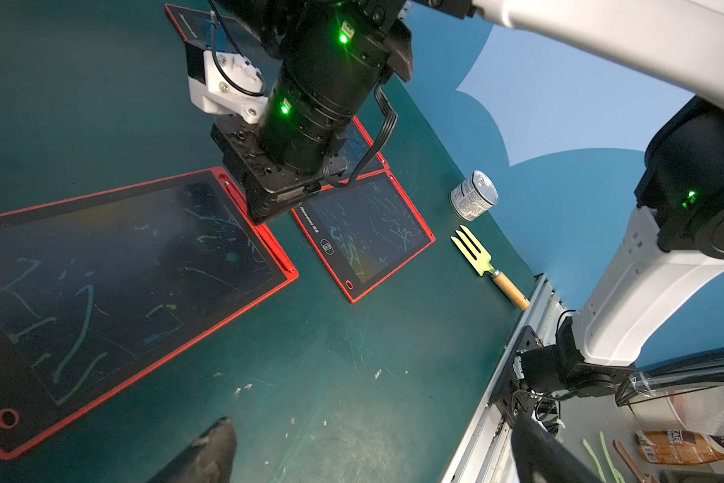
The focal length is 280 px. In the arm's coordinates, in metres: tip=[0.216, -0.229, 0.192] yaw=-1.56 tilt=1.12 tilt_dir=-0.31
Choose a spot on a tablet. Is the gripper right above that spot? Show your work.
Tablet: at (364, 226)
Going straight down, the gripper lands at: (252, 433)
Error right in the picture ≈ 0.097 m
Error up in the picture ≈ 0.232 m
Picture right, in the arm's axes = (cos(yaw), sin(yaw)) = (cos(-1.56), sin(-1.56)) = (0.011, -1.000)
Picture up, in the arm's axes = (-sin(yaw), cos(yaw)) = (1.000, 0.011)
Move = error right × picture right + error up × picture up = 0.097 × (0.011, -1.000) + 0.232 × (1.000, 0.011) = (0.233, -0.094) m
New position = tip + move = (0.216, -0.229) + (0.233, -0.094) = (0.449, -0.323) m
Distance to move = √(0.233² + (-0.094)²) = 0.251 m
Lined up (within 0.02 m)? 0.251 ≥ 0.02, so no
